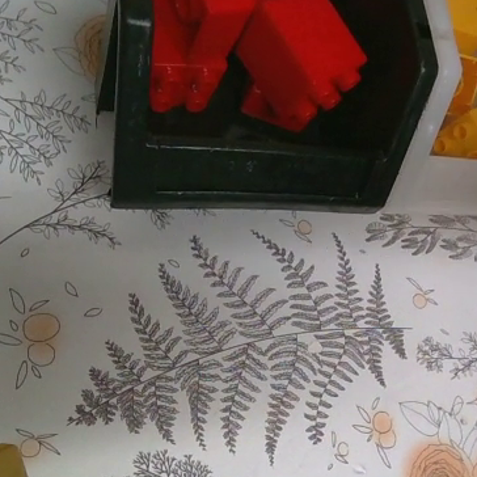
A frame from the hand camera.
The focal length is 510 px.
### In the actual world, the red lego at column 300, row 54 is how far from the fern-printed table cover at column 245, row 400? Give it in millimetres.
142mm

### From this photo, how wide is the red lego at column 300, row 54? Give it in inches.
1.7in

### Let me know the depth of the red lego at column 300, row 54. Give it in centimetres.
19.8cm

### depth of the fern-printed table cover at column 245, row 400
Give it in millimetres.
217mm

